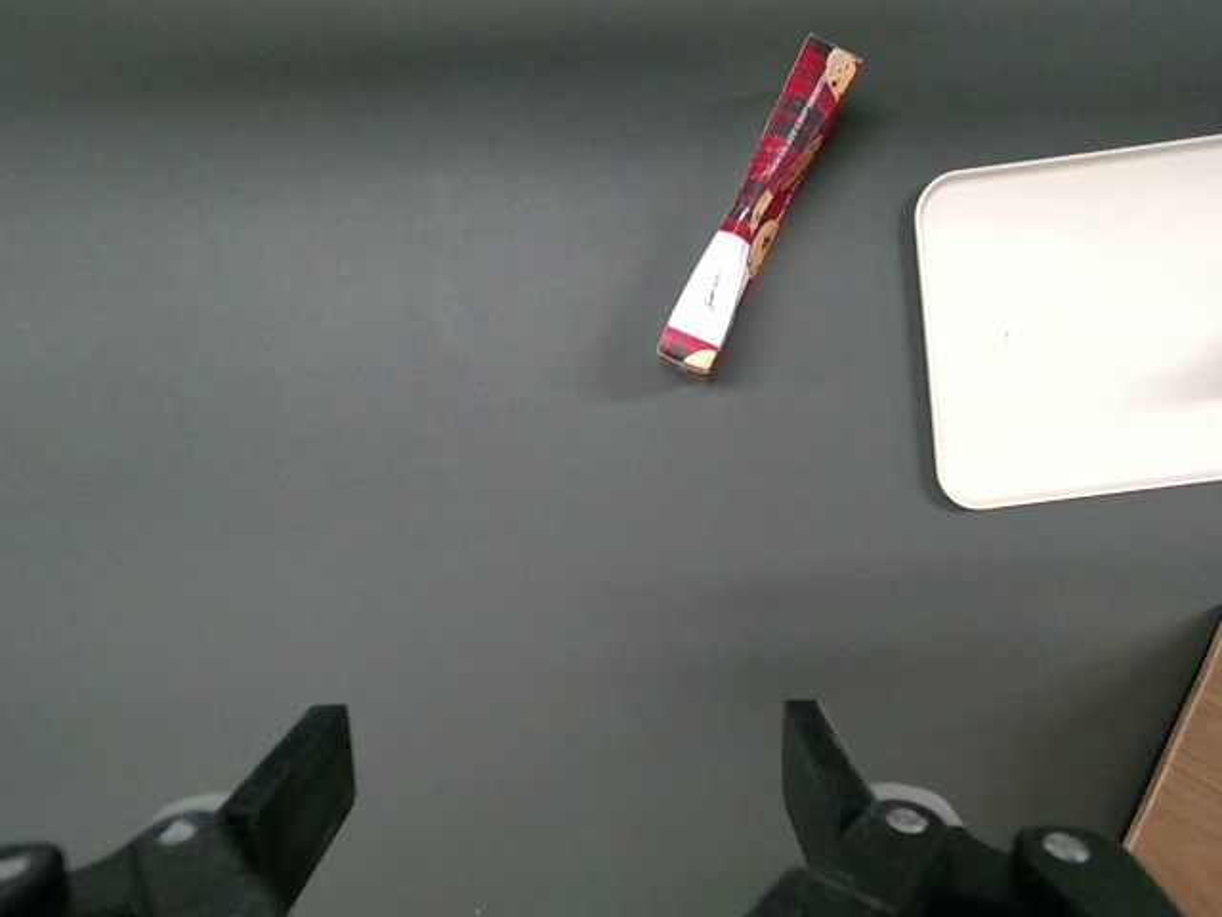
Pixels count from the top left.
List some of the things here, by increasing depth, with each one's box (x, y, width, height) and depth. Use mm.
1. red plaid cookie box: [657, 34, 202, 342], 503 mm
2. white rectangular tray: [915, 136, 307, 372], 580 mm

